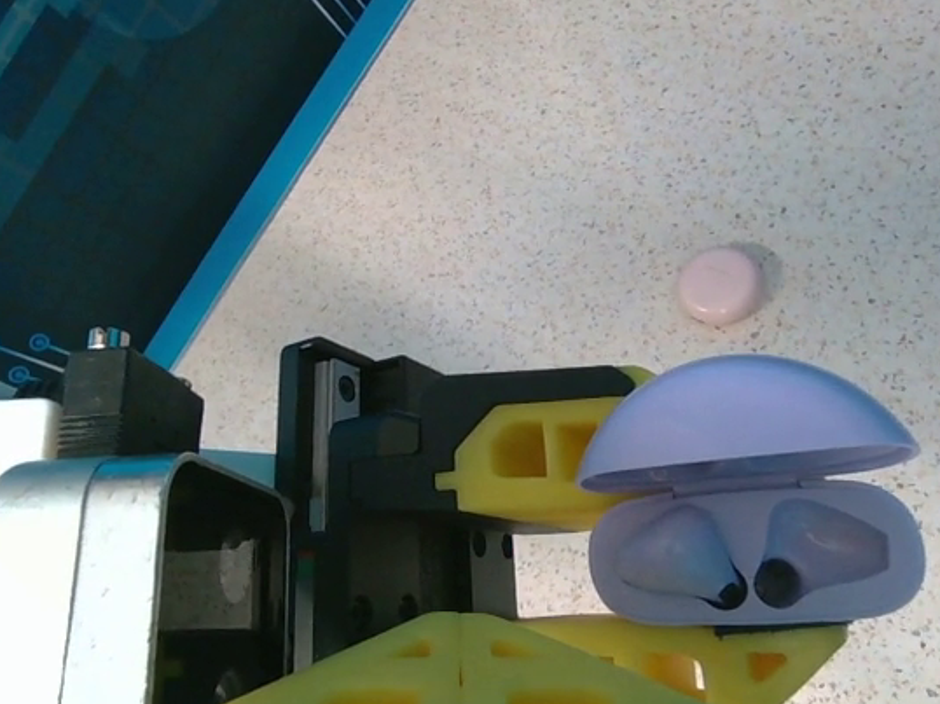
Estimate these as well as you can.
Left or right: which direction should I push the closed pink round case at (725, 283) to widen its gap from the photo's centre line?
Right.
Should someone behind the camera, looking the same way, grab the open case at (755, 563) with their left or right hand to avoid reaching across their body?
Right.
